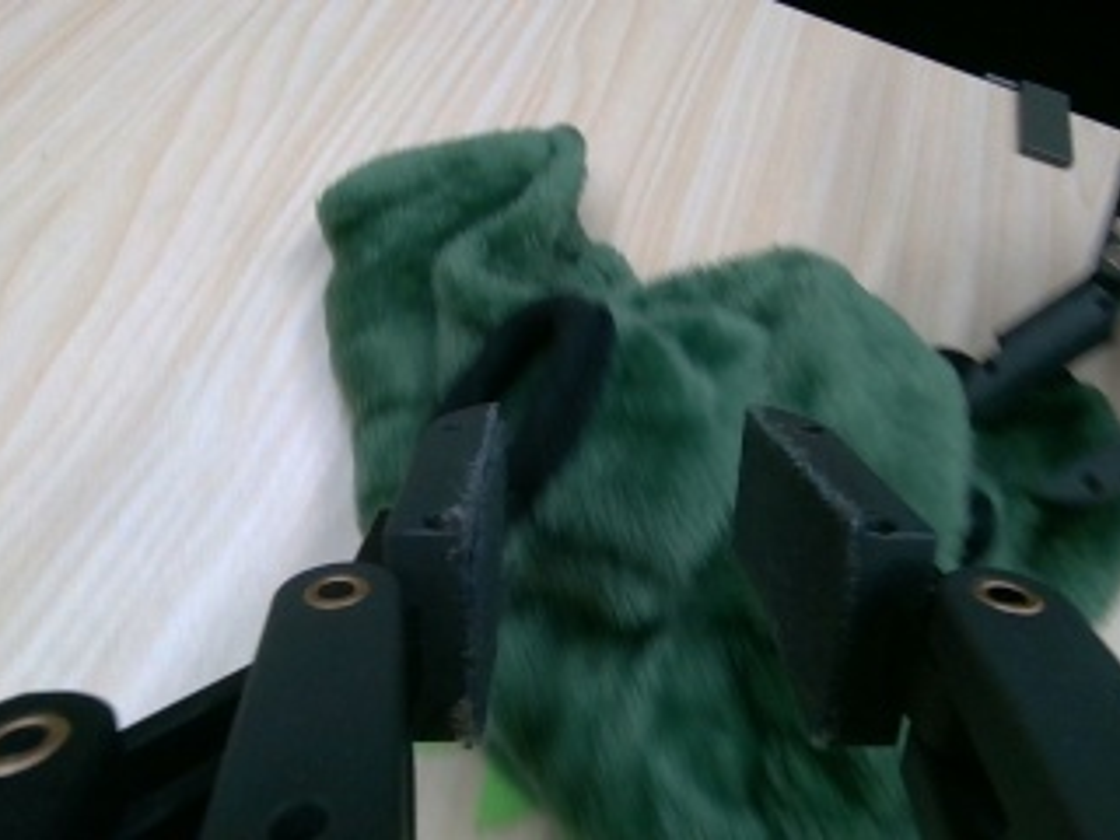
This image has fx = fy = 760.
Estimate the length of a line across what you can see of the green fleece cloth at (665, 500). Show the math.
Actual size ~ 13.8 cm
Endpoints: (521, 787), (792, 250)
Size in the image = sqrt((792 - 521)**2 + (787 - 250)**2) = 602 px
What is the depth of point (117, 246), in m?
0.21
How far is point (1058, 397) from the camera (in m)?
0.20
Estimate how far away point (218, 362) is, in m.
0.20
